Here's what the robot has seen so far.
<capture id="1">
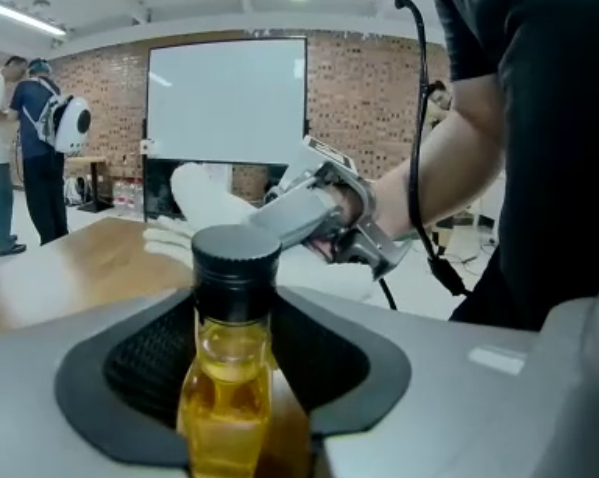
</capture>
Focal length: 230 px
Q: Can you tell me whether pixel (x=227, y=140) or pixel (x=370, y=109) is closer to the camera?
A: I'd say pixel (x=227, y=140).
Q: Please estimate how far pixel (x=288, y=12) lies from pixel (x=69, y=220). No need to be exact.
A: approx 3.9 m
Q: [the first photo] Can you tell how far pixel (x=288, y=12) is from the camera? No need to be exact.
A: Roughly 2.2 m from the viewpoint.
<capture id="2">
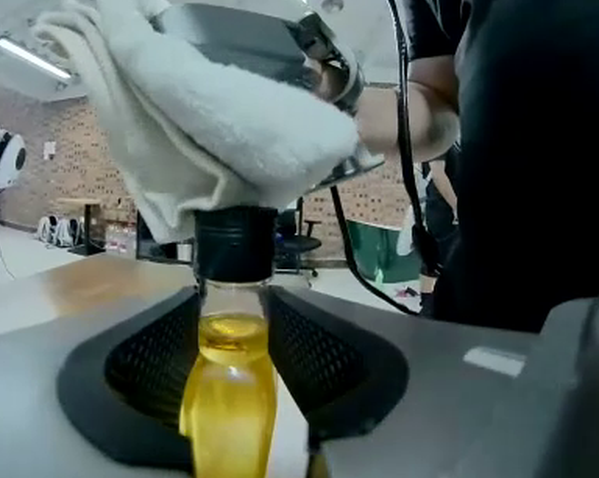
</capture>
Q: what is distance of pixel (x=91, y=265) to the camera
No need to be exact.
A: About 0.5 m from the camera.
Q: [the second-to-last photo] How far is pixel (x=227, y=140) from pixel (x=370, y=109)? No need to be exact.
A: Close to 2.1 m.
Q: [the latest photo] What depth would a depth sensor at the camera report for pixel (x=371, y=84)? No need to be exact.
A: Its depth is about 2.9 m.
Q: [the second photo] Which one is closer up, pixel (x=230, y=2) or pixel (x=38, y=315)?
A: Pixel (x=38, y=315) is closer to the camera.
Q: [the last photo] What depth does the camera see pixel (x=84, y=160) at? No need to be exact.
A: It's 2.5 m away.
